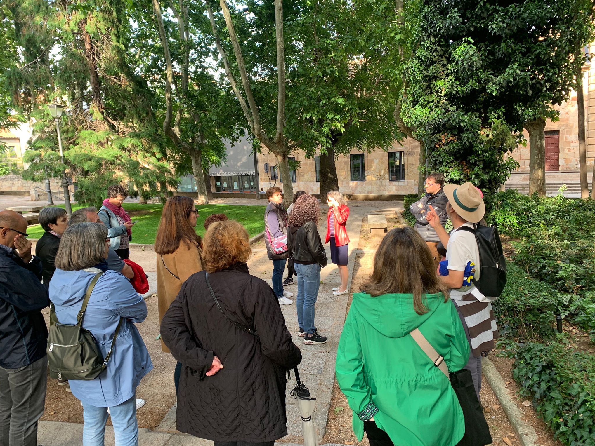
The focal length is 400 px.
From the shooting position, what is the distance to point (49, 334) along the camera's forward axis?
8.99ft

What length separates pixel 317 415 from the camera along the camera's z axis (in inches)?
142

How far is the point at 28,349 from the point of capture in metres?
2.89

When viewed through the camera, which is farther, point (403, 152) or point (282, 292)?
point (403, 152)

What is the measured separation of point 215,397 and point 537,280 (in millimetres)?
5411

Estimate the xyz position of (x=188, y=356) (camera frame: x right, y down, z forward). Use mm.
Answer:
(-607, 746, 2217)

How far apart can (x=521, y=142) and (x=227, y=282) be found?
31.5ft

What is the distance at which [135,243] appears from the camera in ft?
39.7

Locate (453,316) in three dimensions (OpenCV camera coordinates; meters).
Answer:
(0.81, 0.49, 2.07)

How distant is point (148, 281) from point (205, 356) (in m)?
6.64

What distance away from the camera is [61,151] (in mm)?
13535

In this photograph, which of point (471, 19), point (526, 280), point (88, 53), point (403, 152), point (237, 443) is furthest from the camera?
point (403, 152)

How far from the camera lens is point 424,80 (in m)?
8.91

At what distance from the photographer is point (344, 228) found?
6487 mm

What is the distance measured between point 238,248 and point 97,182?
54.7 ft

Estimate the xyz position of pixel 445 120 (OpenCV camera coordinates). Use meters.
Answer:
(3.22, -2.23, 8.59)

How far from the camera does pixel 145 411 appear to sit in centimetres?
382

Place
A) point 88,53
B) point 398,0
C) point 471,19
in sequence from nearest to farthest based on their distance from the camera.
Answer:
point 471,19, point 398,0, point 88,53

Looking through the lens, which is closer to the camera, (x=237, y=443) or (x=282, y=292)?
(x=237, y=443)

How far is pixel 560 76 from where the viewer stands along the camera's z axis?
329 inches

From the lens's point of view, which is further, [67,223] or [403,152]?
[403,152]

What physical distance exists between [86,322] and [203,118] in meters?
16.3

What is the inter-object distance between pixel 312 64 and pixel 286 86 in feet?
4.30
